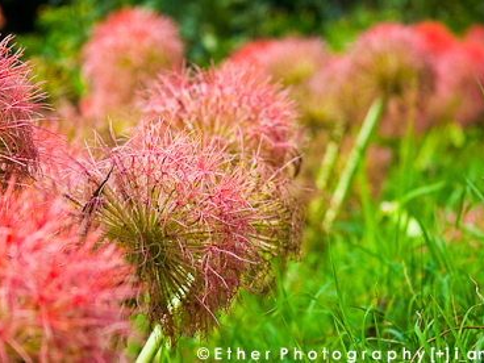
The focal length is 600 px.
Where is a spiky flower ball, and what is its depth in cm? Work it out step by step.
Location: (192, 224)
Endpoints: (116, 147), (258, 290)
Span in pixels = sqrt((258 - 116)^2 + (290 - 147)^2) = 202 px
Actual span ≈ 14.9 cm
Depth = focal length * actual span / span in pixels = 600 * 14.9 / 202 = 44.3 cm
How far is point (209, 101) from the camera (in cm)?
54.9
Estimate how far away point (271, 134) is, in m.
0.560
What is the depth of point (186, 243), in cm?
43.2
